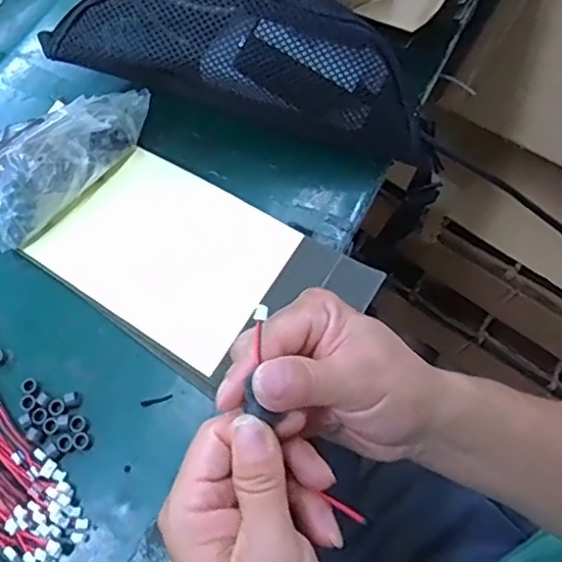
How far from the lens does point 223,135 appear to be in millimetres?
464

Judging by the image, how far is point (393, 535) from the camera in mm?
469

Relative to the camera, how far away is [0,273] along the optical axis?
42.7 centimetres

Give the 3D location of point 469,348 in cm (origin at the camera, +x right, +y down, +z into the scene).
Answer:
(27.0, 9.4, 95.4)

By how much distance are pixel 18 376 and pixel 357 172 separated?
278 mm

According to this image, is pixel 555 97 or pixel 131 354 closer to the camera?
pixel 131 354

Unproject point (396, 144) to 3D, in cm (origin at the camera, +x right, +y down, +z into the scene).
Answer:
(8.1, -9.9, 44.1)

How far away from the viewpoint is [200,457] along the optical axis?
0.274 m

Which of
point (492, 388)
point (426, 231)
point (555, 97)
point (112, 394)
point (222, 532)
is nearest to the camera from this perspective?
point (222, 532)

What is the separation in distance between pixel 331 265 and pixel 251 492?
19.6 cm

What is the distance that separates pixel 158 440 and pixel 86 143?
21.2 cm

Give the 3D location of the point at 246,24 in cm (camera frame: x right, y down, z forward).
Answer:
(-2.3, -17.6, 40.2)

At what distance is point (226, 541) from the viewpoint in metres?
0.263

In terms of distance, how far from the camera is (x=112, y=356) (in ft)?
1.319

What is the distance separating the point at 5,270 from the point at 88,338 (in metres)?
0.087

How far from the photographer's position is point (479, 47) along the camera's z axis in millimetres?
916

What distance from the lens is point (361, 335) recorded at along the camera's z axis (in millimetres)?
305

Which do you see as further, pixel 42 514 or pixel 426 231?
pixel 426 231

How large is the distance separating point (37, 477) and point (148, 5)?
1.057 feet

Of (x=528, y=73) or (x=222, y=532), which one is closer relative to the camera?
(x=222, y=532)

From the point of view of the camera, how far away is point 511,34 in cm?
87.8

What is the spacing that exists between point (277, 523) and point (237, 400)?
5.1 cm

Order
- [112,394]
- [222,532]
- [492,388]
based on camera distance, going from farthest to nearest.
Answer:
1. [112,394]
2. [492,388]
3. [222,532]
